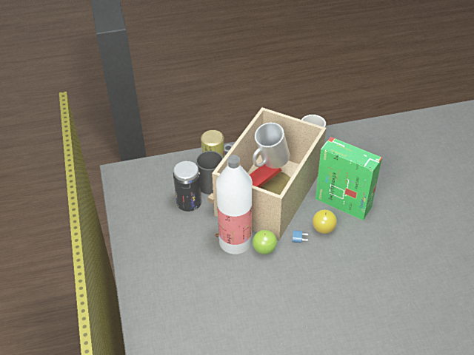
[INFO] the block located at (263,175) camera depth: 1.9 m.
[INFO] the mug located at (206,175) camera distance: 1.8 m.
[INFO] sensor-to-bottle located at (234,207) distance: 1.6 m.
[INFO] depth at the jar located at (187,186): 1.7 m.
[INFO] point (201,193) observed depth: 1.9 m.
